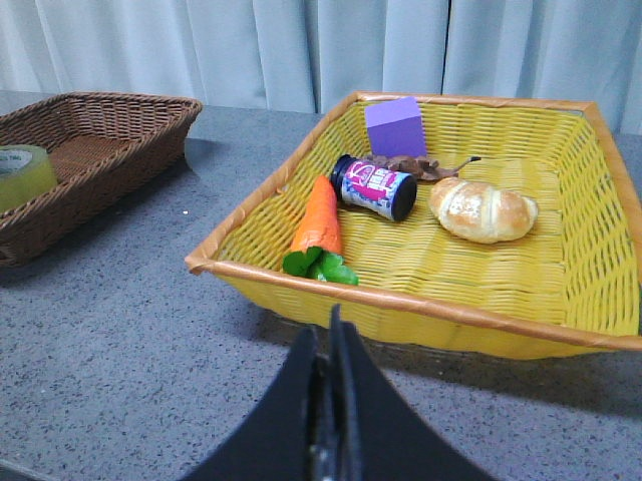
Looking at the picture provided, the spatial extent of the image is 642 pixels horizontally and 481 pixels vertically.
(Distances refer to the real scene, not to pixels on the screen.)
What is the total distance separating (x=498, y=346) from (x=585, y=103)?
0.381m

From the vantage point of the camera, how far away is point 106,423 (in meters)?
0.311

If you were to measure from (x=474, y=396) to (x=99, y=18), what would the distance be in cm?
84.6

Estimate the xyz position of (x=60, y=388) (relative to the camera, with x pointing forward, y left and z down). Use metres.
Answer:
(0.337, 0.174, 0.108)

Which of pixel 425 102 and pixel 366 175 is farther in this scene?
pixel 425 102

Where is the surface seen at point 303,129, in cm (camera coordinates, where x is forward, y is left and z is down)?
(74.3, 2.2, -14.9)

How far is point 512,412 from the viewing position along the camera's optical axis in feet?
1.002

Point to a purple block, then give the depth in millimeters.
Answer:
(393, 126), 535 millimeters

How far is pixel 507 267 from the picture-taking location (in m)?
0.414

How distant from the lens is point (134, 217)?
0.534m

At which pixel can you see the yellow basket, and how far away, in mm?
(420, 301), 286 mm

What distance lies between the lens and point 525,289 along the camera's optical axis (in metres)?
0.390

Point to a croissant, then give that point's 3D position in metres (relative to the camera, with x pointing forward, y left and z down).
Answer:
(480, 211), at (0.423, -0.139, -0.014)

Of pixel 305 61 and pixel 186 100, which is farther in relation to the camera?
pixel 305 61

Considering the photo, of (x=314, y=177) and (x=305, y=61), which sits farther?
(x=305, y=61)

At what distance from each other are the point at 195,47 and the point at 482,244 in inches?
23.24

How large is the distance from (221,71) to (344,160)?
1.341 feet

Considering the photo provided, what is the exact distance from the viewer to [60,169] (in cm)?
62.8

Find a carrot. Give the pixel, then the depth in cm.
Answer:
(318, 228), 40.0 cm

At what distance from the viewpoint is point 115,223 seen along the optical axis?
1.723 ft

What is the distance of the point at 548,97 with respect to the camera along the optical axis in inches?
26.57

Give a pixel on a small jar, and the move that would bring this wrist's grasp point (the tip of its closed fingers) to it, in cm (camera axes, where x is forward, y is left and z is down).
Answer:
(374, 187), offset (35.7, -5.2, -7.1)
